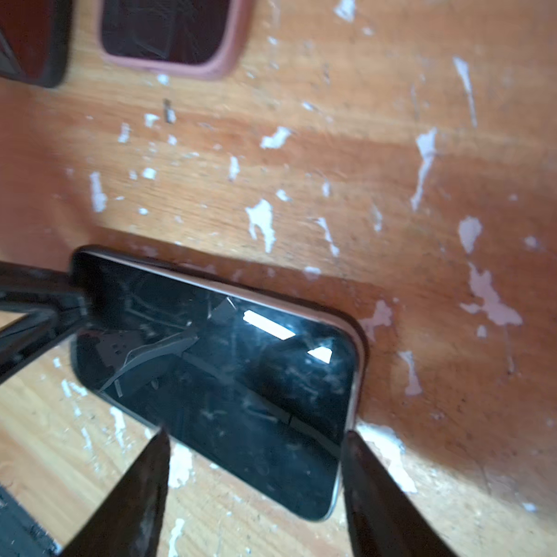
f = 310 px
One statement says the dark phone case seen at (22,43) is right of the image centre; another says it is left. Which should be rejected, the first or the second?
the first

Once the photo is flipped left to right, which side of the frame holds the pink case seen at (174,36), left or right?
right

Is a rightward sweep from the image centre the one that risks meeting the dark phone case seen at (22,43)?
no

